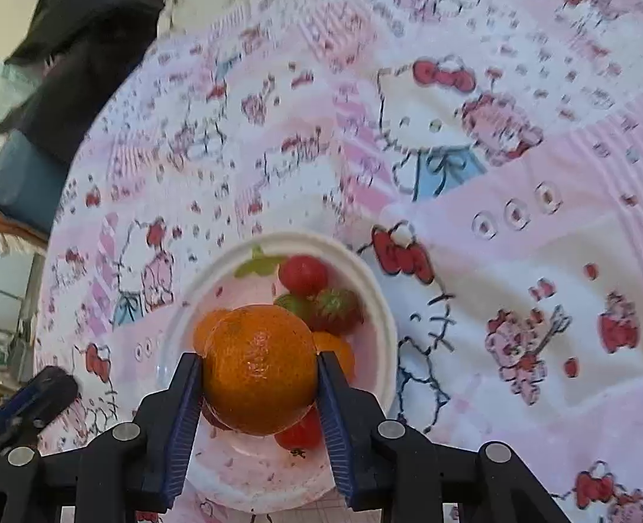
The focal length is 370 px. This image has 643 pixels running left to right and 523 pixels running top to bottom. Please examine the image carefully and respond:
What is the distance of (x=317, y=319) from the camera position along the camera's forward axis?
0.712 feet

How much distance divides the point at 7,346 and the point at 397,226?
2586 mm

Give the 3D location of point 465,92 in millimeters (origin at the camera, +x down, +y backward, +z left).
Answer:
(-123, -236, -111)

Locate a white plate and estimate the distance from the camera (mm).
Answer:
[386, 326], 201 mm

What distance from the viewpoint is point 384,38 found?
301mm

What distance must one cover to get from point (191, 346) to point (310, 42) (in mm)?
349

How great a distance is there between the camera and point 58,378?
16.7 centimetres

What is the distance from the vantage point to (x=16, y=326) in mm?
1813

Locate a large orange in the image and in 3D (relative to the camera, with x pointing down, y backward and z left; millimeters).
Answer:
(259, 368), at (31, -103, 18)

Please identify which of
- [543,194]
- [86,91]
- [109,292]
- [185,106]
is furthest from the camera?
[86,91]

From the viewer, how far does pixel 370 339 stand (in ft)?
0.711

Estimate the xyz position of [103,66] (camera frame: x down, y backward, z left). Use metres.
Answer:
(-0.516, -0.719, 0.538)

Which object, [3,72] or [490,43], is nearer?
[490,43]

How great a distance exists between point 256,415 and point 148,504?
1.90 inches

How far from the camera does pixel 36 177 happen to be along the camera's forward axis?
0.462 m

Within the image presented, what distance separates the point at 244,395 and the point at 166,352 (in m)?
0.209

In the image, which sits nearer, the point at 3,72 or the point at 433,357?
the point at 433,357

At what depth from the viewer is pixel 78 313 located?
357 mm

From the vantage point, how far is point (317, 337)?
0.686 feet
